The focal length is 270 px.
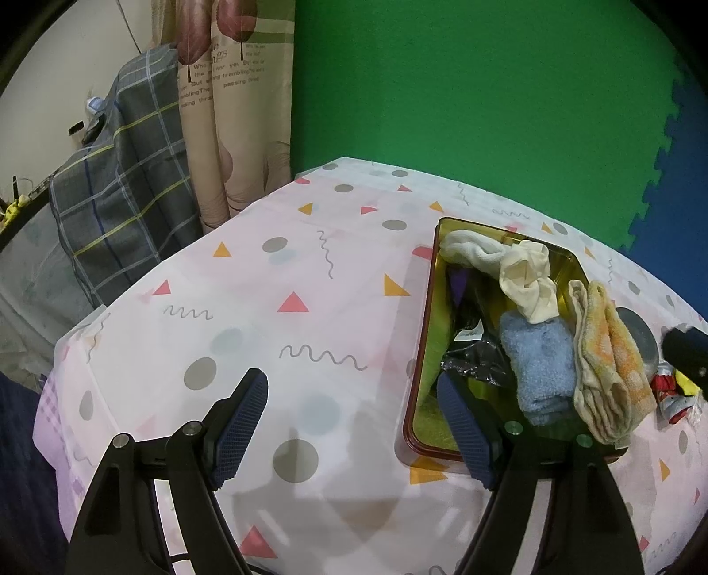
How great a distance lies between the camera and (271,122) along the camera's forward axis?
0.445 m

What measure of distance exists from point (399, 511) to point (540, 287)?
19.2cm

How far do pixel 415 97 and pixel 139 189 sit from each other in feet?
2.045

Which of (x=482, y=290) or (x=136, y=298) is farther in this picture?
(x=136, y=298)

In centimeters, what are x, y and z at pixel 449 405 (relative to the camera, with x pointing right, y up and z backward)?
(3.8, -4.2, -9.8)

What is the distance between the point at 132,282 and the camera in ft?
1.718

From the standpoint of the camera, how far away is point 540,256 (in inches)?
6.91

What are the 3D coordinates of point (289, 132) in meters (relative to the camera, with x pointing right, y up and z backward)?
(-0.138, 0.369, -0.509)

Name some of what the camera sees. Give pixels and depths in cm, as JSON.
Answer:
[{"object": "tin", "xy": [421, 354], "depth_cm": 16.0}, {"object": "cream cloth", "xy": [522, 274], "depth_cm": 17.5}, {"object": "blue towel", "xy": [540, 367], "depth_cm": 14.2}, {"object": "printed curtain", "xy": [235, 111], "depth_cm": 33.4}, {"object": "tabletop", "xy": [275, 336], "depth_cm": 22.4}, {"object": "green wall", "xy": [465, 97], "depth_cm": 34.5}]

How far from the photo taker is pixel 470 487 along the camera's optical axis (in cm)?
14.0

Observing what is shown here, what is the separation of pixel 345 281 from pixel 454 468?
192mm

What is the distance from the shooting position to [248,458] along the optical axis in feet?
0.510

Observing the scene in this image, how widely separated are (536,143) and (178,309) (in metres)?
0.571

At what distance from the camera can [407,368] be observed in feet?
0.675

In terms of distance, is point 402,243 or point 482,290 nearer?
point 482,290

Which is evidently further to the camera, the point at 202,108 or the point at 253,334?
the point at 202,108

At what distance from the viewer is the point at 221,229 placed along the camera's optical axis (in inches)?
13.66

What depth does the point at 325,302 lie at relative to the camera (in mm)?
250
